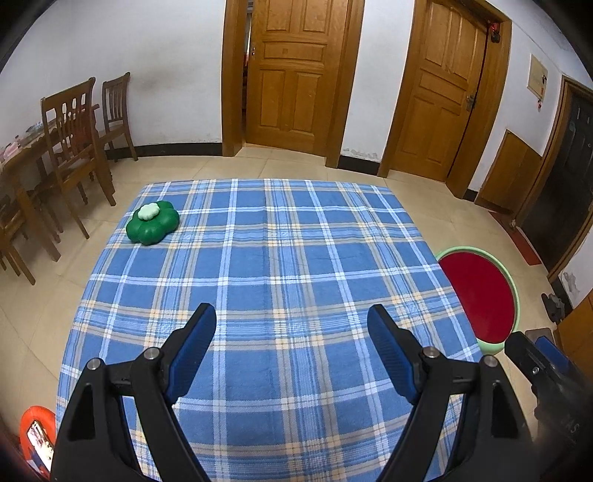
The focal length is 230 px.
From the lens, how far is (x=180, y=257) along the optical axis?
295 mm

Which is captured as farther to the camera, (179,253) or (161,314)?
(179,253)

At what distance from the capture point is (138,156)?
180.0 cm

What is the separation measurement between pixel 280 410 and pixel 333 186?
1.368 feet

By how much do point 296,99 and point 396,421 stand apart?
2.060 m

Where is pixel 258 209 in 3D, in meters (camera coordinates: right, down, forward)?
(-0.060, -0.062, 0.387)

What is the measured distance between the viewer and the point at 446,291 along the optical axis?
28.6 centimetres

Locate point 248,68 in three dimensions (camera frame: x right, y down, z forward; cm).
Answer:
(-39.6, -154.3, 152.1)

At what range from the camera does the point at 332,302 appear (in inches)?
10.55

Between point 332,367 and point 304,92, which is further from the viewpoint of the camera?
point 304,92

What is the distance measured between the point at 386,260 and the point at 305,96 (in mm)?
1809

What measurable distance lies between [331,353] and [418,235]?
0.914 feet

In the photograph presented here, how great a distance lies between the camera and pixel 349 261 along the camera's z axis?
0.317m

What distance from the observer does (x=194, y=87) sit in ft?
4.506

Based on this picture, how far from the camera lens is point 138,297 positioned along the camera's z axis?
0.240m

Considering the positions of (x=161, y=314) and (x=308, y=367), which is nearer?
(x=308, y=367)

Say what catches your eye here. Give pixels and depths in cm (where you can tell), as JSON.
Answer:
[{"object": "red basin", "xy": [482, 293], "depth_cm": 40.0}, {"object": "chairs", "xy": [76, 141]}, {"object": "bench", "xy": [267, 282], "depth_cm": 28.2}]

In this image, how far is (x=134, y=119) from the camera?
1513 millimetres
